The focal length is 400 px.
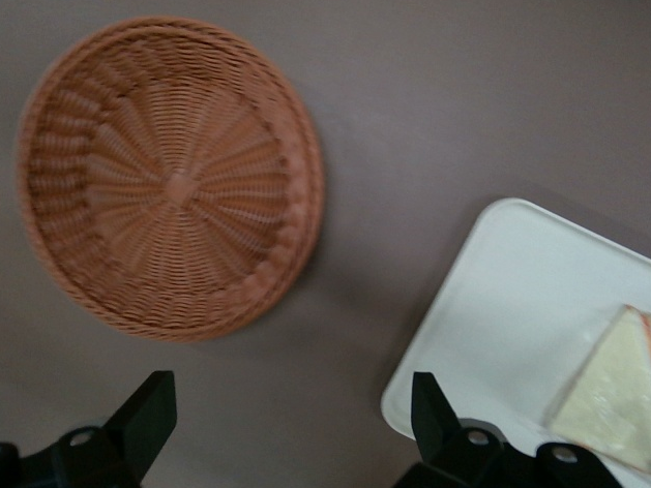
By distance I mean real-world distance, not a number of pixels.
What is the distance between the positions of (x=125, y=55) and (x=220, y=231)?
0.599 ft

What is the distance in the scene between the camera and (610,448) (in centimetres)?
39.7

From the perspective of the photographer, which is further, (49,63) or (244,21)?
(49,63)

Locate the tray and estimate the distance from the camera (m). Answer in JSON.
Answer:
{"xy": [510, 305], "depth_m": 0.393}

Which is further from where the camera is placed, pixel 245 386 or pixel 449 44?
pixel 245 386

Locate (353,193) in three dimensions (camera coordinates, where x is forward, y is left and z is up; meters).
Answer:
(0.399, -0.028, 0.050)

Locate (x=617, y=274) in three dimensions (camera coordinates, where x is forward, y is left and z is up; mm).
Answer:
(377, -277, -29)

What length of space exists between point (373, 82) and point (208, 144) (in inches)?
6.77

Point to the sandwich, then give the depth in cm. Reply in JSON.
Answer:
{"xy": [609, 393], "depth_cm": 39.1}

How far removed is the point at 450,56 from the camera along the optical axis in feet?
1.224

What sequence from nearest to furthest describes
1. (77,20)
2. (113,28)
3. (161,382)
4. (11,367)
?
(161,382) < (113,28) < (77,20) < (11,367)

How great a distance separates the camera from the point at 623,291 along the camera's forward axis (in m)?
0.378

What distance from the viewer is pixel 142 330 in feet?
1.267

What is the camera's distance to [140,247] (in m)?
0.420

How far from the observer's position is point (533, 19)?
0.361 m

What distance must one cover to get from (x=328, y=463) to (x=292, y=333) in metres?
0.154

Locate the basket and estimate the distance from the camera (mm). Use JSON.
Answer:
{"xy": [169, 191], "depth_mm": 412}

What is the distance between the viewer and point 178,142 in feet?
1.326

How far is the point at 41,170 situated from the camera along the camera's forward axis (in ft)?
1.278

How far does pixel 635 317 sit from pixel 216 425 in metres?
0.445
